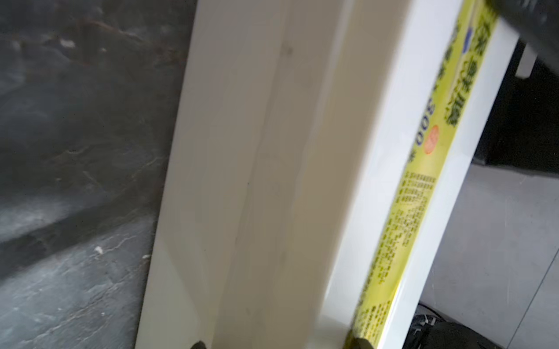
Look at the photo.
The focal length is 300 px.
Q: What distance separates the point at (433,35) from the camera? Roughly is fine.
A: 6 centimeters or so.
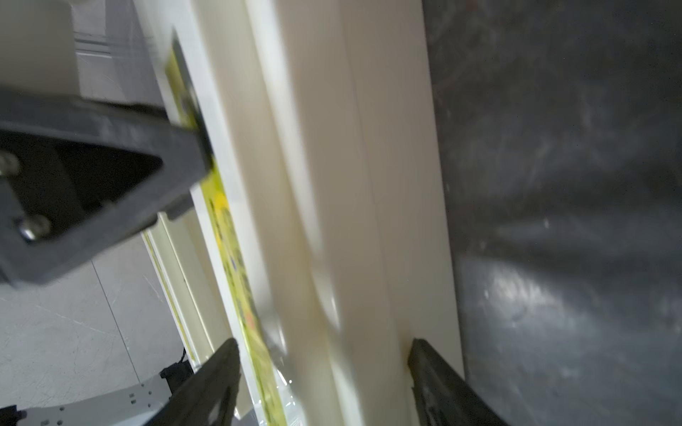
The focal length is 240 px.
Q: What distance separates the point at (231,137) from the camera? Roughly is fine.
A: 6 centimeters or so.
